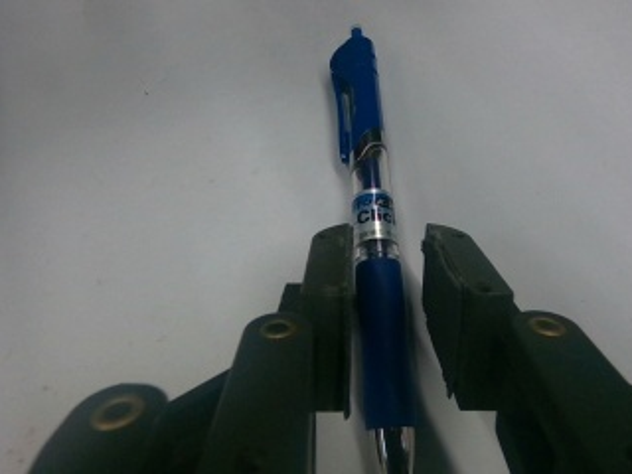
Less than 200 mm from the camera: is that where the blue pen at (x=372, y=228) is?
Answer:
yes
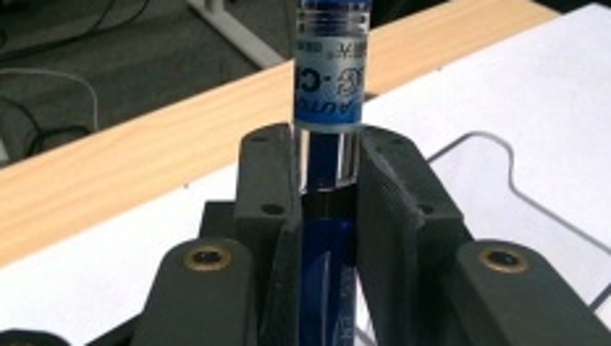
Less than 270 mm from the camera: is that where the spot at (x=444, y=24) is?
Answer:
no
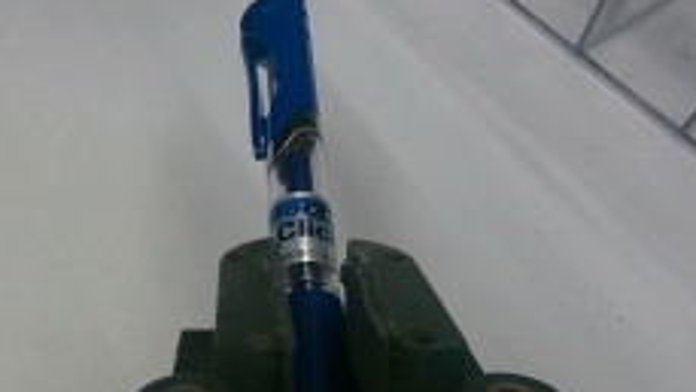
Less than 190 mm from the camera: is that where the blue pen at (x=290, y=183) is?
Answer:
yes
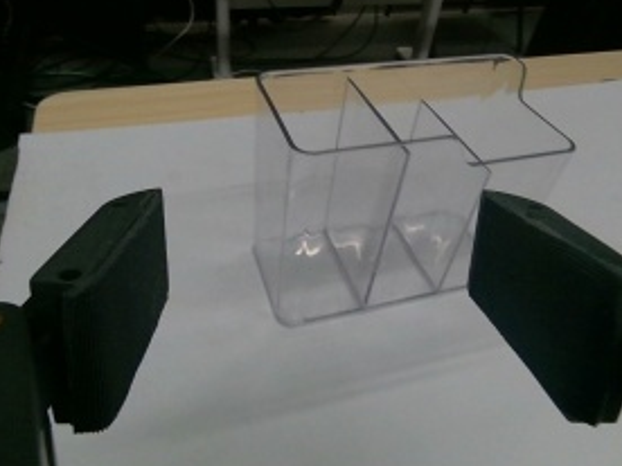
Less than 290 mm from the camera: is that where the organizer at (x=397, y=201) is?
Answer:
yes
